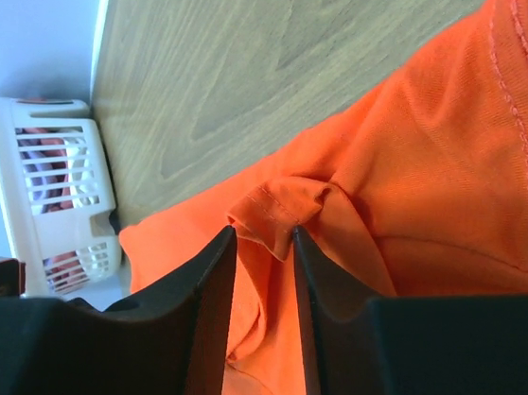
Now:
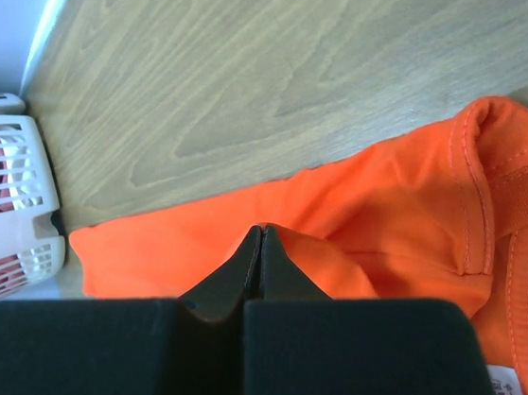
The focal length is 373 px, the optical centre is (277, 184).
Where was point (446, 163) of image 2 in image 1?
[486, 65]
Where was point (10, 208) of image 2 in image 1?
[70, 206]
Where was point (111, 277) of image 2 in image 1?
[151, 276]
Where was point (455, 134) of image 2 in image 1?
[499, 1]
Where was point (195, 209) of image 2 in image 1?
[208, 197]
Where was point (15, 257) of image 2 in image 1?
[74, 254]
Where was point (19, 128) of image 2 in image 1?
[81, 130]
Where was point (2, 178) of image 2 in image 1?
[64, 177]
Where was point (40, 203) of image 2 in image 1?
[97, 202]
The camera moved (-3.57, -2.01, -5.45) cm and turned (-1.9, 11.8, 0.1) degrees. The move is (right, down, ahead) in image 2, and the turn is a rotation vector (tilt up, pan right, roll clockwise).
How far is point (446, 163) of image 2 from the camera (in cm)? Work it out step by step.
In image 1: (486, 65)
Lens distortion: small
Without the rotation = (486, 65) rotated by (1.9, -11.8, -0.1) degrees = (396, 62)
Shift in y = 62 - 163 = -101 px
Pixels from centre = 62 - 184 = -122 px
Depth = (focal length * move down - pixels from centre * move ahead) / shift = (373 * (-2.01) - (-122) * (-5.45)) / (-101) = (-749.73 - 664.9) / (-101) = -1414.63 / (-101) = 14.0 cm
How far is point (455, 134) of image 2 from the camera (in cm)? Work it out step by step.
In image 1: (499, 1)
Lens distortion: small
Without the rotation = (499, 1) rotated by (1.9, -11.8, -0.1) degrees = (407, 3)
Shift in y = 3 - 134 = -131 px
Pixels from centre = 3 - 184 = -181 px
Depth = (focal length * move down - pixels from centre * move ahead) / shift = (373 * (-2.01) - (-181) * (-5.45)) / (-131) = (-749.73 - 986.45) / (-131) = -1736.18 / (-131) = 13.3 cm
